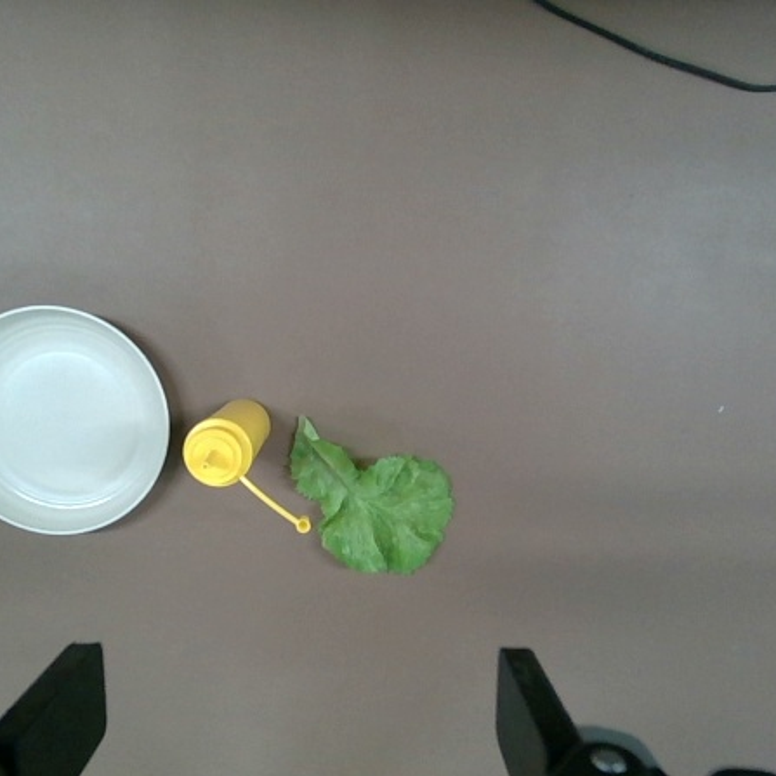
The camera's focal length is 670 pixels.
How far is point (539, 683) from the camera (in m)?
0.129
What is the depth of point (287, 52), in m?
0.546
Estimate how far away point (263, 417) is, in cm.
56.9
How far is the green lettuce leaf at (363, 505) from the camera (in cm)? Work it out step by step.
True span ≈ 14.0 cm
Opposite edges: (296, 482), (444, 533)
Span in the image = √((444 - 296)² + (533 - 482)²) = 157 px
Distance = focal length · true span / span in the image = 670 · 14.0 / 157 = 59.7 cm
